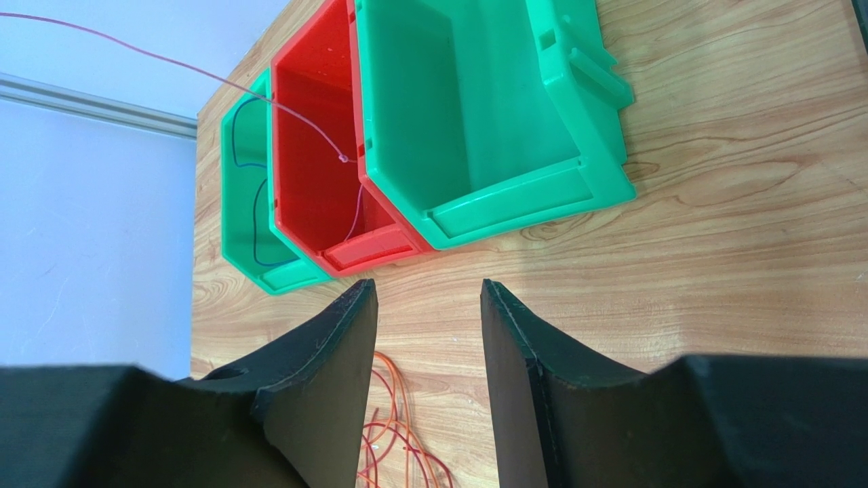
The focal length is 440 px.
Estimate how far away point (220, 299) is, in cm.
63.8
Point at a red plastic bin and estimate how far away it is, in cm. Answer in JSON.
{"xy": [314, 65], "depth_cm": 34.9}
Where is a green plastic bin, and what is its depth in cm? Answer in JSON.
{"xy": [496, 93], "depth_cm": 27.9}
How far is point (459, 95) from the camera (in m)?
0.301
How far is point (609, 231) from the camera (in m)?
0.221
